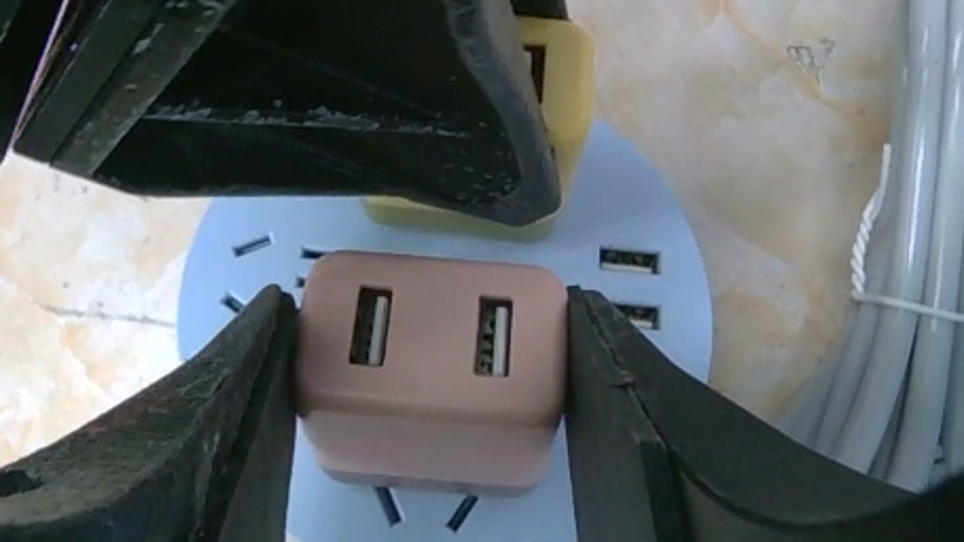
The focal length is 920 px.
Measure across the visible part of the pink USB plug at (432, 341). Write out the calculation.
Actual size ~ 3.6 cm
Endpoints: (421, 486), (439, 258)
Apparent size = sqrt((439 - 421)**2 + (486 - 258)**2) = 229 px
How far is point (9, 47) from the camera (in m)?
0.10
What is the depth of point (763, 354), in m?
0.22
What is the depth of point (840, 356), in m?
0.20
